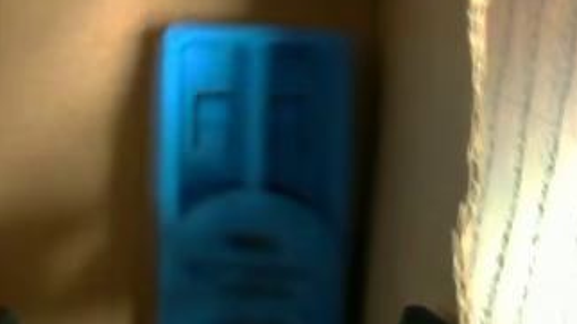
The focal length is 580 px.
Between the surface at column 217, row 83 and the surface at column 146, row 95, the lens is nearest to the surface at column 217, row 83.
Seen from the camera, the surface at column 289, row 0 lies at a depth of 0.181m.
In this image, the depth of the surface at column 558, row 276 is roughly 0.192m.
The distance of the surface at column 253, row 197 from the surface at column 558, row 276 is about 0.100m.
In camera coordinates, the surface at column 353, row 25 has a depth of 0.182m.
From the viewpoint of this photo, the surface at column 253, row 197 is 0.156m away.
